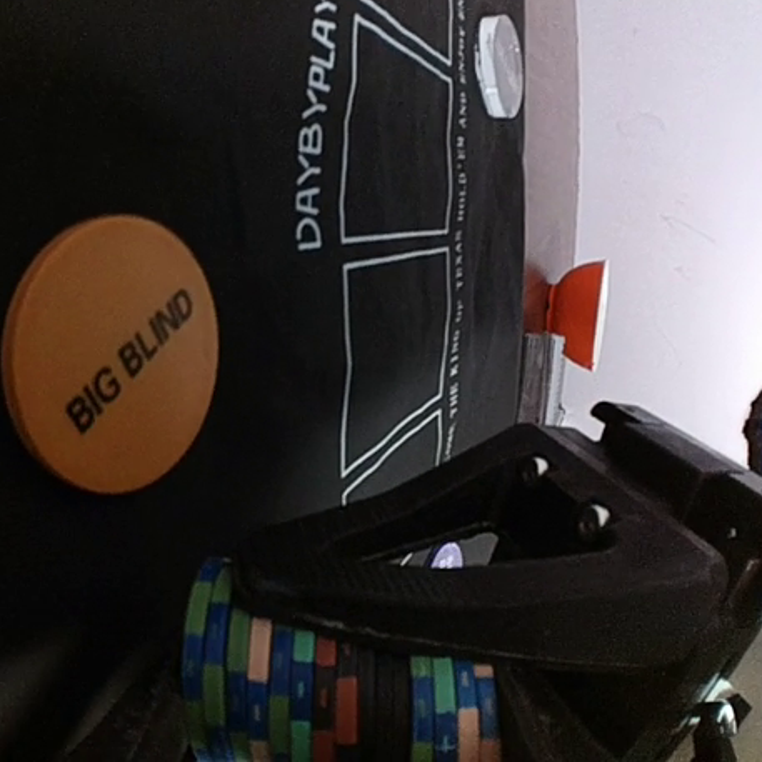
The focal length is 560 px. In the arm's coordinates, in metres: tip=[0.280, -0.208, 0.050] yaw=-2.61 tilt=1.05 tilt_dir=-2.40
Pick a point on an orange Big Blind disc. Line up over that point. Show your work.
Orange Big Blind disc: at (110, 345)
Going straight down, the gripper lands at: (165, 586)
Error right in the picture ~ -0.010 m
Error up in the picture ~ 0.057 m
Picture right, in the arm's axes = (cos(yaw), sin(yaw)) = (cos(-2.61), sin(-2.61)) = (-0.862, -0.507)
Picture up, in the arm's axes = (-sin(yaw), cos(yaw)) = (0.507, -0.862)
Move = error right * picture right + error up * picture up = -0.010 * (-0.862, -0.507) + 0.057 * (0.507, -0.862) = (0.038, -0.044) m
Goal = tip + move = (0.280, -0.208) + (0.038, -0.044) = (0.318, -0.252) m
Length of the move = sqrt(0.038**2 + (-0.044)**2) = 0.058 m
Already lined up (within 0.02 m)? 0.058 >= 0.02, so no
